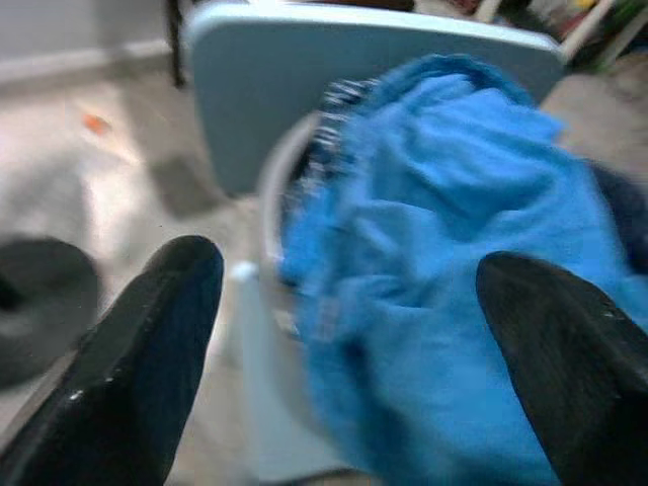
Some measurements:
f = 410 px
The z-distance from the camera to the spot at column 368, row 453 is 19 centimetres.
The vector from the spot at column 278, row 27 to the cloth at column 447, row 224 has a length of 22 centimetres.
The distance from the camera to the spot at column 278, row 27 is 33 centimetres.
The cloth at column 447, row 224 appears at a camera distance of 21 centimetres.
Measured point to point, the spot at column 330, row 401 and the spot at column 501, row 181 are 14 centimetres apart.
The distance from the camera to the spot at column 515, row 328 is 9 centimetres.
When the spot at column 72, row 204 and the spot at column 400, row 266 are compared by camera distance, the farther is the spot at column 72, row 204.
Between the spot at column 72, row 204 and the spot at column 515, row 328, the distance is 103 centimetres.
